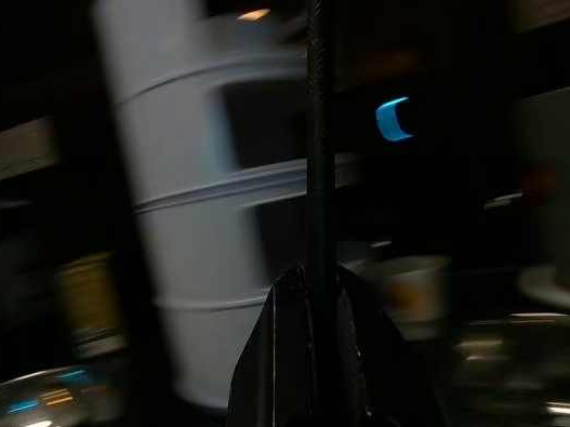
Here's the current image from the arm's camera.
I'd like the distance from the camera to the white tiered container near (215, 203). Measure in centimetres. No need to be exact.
38
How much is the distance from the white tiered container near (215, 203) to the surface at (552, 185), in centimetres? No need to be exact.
31
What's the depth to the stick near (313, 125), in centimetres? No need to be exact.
9
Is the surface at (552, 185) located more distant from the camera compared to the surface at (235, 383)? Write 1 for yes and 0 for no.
1
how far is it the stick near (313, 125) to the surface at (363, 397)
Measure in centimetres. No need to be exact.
5
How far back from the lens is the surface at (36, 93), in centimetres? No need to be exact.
78
